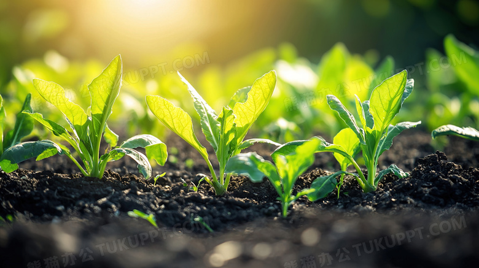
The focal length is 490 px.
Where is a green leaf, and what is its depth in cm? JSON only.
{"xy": [104, 98], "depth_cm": 44.3}
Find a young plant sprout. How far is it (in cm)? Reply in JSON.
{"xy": [368, 132], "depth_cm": 45.2}
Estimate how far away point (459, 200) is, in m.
0.42
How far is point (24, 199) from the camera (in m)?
0.41
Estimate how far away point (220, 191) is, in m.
0.46
